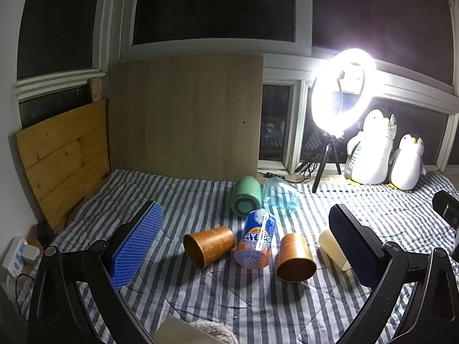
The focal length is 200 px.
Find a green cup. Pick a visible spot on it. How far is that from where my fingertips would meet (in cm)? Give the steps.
Where the fingertips would meet: at (245, 195), depth ≈ 13.1 cm
Green cup: at (246, 201), depth ≈ 47.9 cm
Ahead = object depth - fingertip depth = 47.9 - 13.1 = 34.8 cm
Right of the fingertips ≈ 0.1 cm
Down from the fingertips ≈ 10.9 cm
Straight-line distance = sqrt(ahead^2 + right^2 + down^2) = sqrt(34.8^2 + 0.1^2 + 10.9^2) = 36.5 cm
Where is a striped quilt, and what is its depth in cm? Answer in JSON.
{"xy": [212, 297], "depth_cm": 27.3}
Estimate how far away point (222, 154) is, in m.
0.63
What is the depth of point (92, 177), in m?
0.55
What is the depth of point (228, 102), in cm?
60.8
